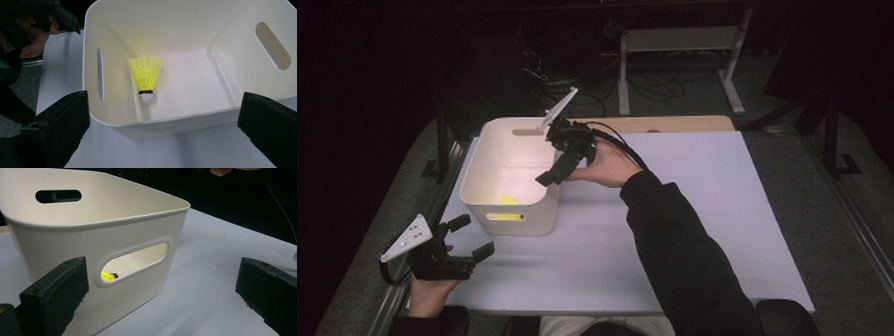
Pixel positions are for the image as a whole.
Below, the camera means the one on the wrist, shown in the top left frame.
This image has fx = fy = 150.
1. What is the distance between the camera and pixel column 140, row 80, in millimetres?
around 277mm
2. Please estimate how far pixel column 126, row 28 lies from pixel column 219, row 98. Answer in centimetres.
around 21.5cm
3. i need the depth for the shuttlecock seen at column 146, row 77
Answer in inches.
around 10.9in
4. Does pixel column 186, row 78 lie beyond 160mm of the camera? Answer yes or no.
yes
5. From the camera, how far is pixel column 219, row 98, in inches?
around 11.5in
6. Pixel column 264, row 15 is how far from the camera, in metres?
around 0.228m
